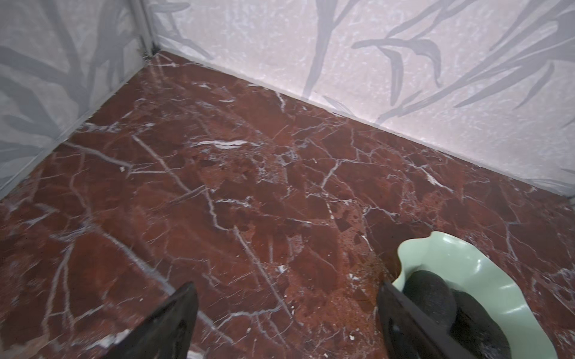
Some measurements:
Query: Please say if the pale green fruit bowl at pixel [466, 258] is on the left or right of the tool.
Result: right
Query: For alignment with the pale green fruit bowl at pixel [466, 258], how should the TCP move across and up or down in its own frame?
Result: right by 28 centimeters, down by 15 centimeters
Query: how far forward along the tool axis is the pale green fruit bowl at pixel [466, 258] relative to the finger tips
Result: approx. 16 centimeters
